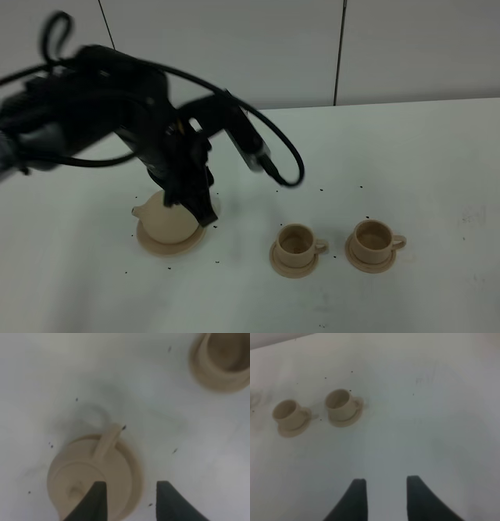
viewer distance to the spot at pixel (18,351) (millimetres):
297
viewer distance to the spot at pixel (211,484) (millimetres):
261
viewer distance to the spot at pixel (201,370) (millimetres):
259
viewer distance to the spot at pixel (111,417) (millimetres):
281
viewer distance to the spot at pixel (27,402) (millimetres):
302
viewer distance to the spot at pixel (172,474) (millimetres):
269
